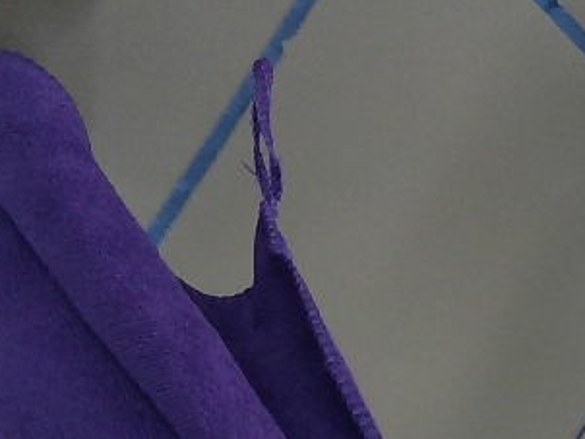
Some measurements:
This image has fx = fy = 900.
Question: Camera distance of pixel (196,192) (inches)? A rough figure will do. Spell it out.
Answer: seventeen inches

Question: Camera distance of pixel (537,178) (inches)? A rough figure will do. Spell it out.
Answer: twenty-one inches

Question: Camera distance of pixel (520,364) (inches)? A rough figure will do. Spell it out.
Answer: twenty-four inches

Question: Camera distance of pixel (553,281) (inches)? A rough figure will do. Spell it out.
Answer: twenty-three inches

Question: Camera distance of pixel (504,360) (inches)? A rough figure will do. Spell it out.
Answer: twenty-three inches

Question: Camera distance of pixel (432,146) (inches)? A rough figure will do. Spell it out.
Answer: nineteen inches

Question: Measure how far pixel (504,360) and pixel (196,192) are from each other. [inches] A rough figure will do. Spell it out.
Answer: ten inches

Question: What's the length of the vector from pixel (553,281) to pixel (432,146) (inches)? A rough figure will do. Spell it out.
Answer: six inches

